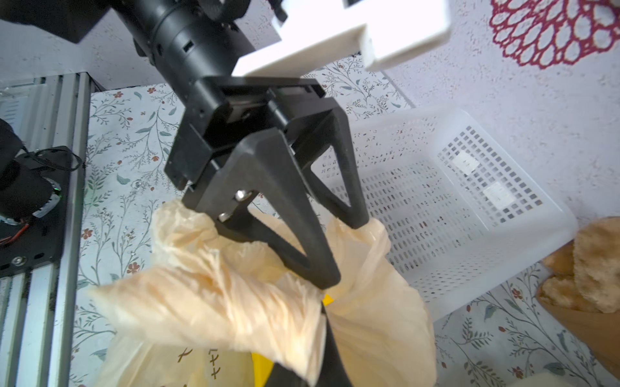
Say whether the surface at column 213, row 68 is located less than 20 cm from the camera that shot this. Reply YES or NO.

YES

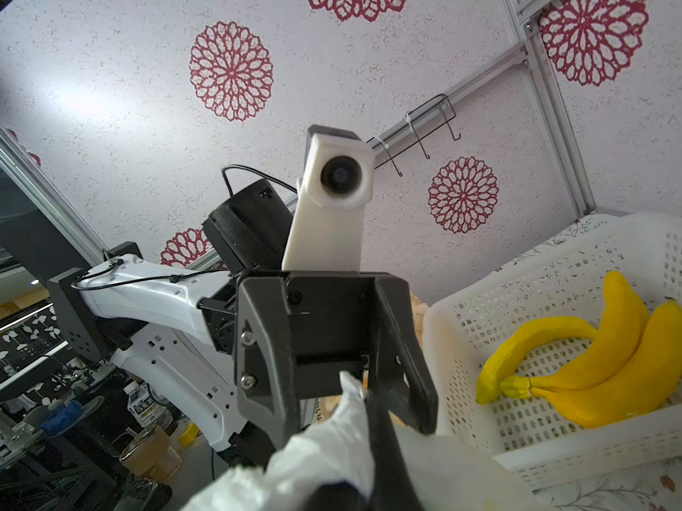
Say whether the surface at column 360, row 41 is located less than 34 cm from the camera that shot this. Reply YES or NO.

NO

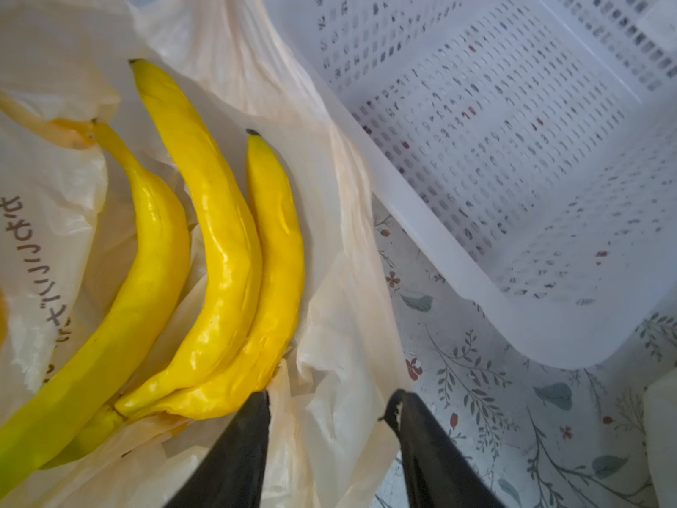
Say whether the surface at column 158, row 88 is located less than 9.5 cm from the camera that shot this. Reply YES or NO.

NO

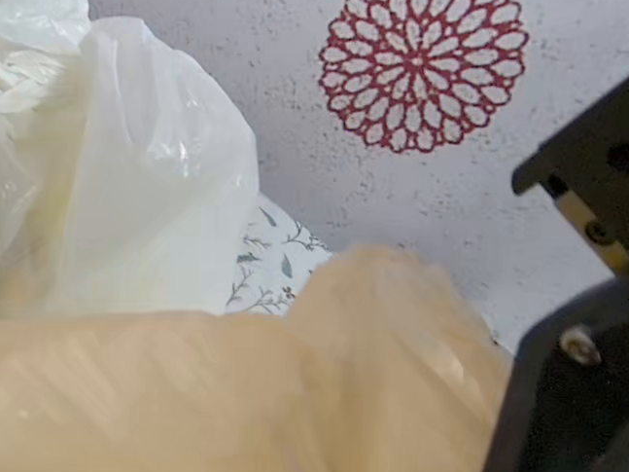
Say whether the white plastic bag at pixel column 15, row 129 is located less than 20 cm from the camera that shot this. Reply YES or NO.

NO

